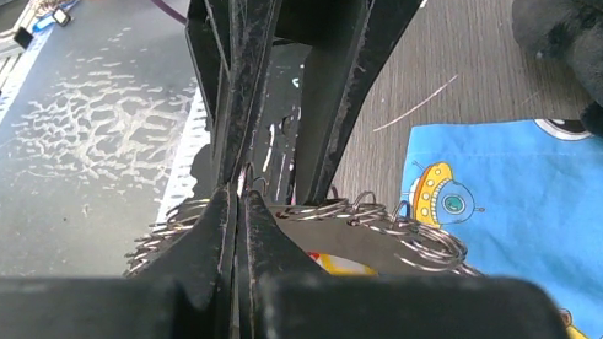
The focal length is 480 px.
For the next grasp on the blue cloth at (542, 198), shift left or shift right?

right

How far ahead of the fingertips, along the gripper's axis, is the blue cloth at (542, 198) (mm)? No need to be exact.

approximately 85 mm

